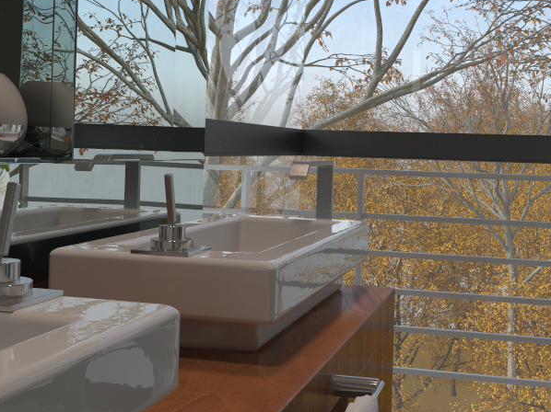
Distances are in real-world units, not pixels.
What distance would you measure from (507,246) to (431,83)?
22011 mm

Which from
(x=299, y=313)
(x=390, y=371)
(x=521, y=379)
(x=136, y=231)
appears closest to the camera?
(x=299, y=313)

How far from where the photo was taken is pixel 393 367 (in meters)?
7.00

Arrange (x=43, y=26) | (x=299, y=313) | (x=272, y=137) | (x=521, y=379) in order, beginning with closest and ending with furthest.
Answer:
(x=43, y=26) < (x=299, y=313) < (x=272, y=137) < (x=521, y=379)

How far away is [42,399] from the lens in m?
0.60

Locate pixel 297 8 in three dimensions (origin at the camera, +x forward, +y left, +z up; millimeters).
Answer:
(4714, -126, 1156)

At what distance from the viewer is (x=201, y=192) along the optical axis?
76.6 inches

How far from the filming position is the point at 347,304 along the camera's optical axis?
1635mm

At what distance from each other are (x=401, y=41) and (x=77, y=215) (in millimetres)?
14283

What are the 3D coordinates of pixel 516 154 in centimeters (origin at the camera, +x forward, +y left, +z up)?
(268, -80, 17)

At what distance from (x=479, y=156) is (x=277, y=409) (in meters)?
1.91

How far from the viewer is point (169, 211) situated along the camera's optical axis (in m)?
1.22

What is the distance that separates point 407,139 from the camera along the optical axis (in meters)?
2.79

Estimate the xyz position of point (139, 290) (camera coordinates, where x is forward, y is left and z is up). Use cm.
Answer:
(119, 19, -12)

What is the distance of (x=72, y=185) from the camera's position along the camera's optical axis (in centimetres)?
139

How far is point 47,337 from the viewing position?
0.68m

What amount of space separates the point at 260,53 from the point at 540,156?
78.8 inches

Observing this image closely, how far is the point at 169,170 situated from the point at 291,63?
13.8m

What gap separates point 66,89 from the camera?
1.35 meters

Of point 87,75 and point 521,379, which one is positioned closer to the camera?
point 87,75

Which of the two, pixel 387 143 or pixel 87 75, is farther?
pixel 387 143

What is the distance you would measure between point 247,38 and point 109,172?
8.99 feet

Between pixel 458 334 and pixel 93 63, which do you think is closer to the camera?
pixel 93 63
